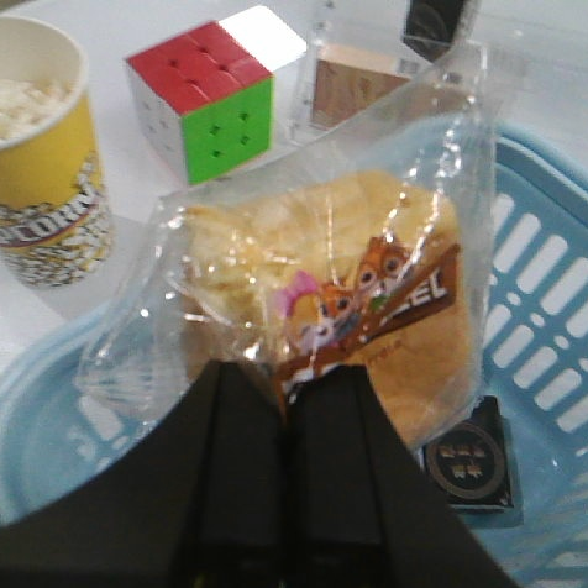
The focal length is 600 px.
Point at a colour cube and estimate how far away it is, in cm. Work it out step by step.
Pixel: (203, 93)
Edges: (178, 36), (236, 166)
Span in the image = sqrt((236 - 178)^2 + (166 - 36)^2) = 142 px
Physical span: about 11.8 cm
Distance = focal length * physical span / span in the image = 600 * 11.8 / 142 = 49.9 cm
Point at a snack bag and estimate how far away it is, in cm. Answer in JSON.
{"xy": [337, 253], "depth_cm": 11.7}
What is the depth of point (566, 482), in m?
0.394
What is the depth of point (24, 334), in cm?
46.3
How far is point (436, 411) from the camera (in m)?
0.138
